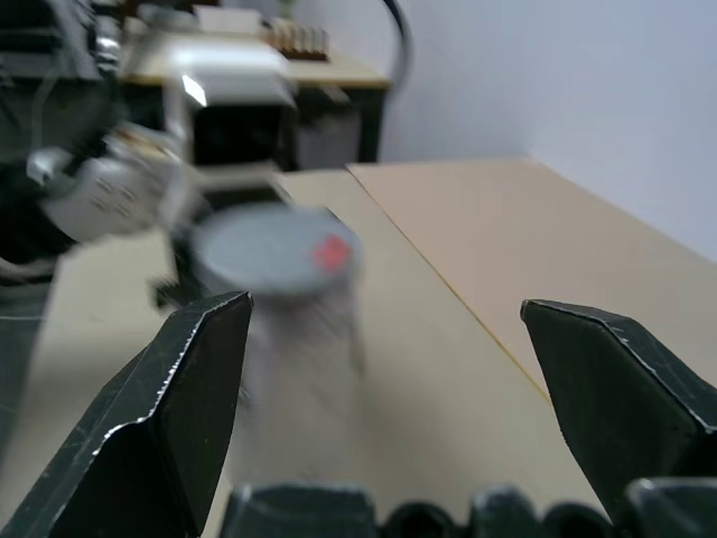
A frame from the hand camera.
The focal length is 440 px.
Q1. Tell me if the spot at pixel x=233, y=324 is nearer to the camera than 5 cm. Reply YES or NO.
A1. NO.

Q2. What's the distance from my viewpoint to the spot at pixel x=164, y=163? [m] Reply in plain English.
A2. The estimated depth of the spot at pixel x=164, y=163 from the camera is 0.258 m.

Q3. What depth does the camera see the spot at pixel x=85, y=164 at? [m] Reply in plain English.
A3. Seen from the camera, the spot at pixel x=85, y=164 lies at a depth of 0.249 m.

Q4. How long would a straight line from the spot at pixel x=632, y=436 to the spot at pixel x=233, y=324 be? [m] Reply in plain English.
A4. The distance of the spot at pixel x=632, y=436 from the spot at pixel x=233, y=324 is about 0.072 m.

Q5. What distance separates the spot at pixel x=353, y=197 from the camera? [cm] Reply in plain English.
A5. From the lens, the spot at pixel x=353, y=197 is about 64.2 cm away.

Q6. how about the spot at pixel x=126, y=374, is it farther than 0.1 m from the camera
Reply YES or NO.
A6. NO.

